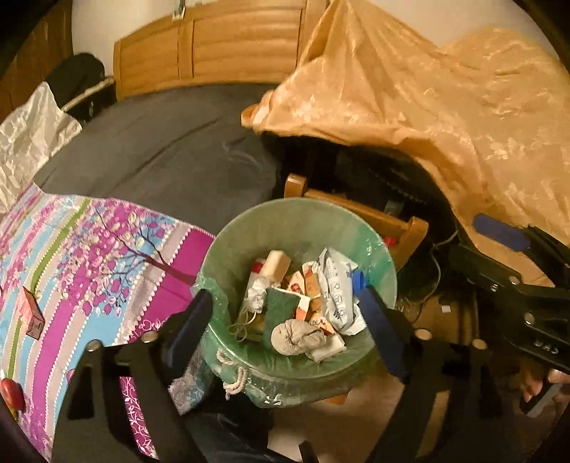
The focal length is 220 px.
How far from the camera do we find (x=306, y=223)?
0.35 m

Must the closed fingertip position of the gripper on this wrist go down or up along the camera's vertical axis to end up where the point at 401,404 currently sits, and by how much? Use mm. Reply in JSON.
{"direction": "down", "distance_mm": 17}

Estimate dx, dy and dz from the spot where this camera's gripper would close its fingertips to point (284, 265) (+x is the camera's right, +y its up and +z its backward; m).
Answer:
(-0.004, -0.016, -0.231)

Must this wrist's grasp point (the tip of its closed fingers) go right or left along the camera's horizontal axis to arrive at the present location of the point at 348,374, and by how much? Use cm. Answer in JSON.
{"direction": "right", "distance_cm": 6.8}

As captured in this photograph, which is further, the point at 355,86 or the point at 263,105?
the point at 263,105

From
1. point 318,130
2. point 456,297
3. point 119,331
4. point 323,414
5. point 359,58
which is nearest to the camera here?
point 119,331

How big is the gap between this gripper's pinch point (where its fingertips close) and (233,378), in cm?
15.5

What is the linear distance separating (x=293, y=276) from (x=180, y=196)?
0.898 feet

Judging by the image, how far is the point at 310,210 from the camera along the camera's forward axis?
1.096 ft

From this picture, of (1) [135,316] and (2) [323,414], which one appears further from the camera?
(2) [323,414]

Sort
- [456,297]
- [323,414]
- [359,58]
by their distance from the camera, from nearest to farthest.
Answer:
1. [359,58]
2. [323,414]
3. [456,297]

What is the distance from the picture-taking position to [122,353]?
0.06m

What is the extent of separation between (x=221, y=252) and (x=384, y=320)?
0.769 feet

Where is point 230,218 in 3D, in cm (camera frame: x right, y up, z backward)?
(-10.0, 3.0, -37.9)

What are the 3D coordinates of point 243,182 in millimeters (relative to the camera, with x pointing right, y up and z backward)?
(-91, 112, -442)

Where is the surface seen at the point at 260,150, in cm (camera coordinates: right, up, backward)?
(-6.5, 20.7, -50.1)

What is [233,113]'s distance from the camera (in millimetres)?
663

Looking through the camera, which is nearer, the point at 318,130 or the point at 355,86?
the point at 318,130

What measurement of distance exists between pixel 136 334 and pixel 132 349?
0.24 meters

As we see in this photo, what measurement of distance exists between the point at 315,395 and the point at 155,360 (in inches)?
7.60

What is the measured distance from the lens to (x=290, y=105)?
41.9 cm

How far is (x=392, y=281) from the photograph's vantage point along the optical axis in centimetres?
25.0

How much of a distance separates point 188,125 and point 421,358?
31.22 inches

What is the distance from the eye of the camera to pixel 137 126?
66.7 cm

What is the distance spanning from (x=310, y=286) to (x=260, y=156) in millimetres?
327

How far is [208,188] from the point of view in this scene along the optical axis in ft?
1.39

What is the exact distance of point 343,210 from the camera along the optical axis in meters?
0.32
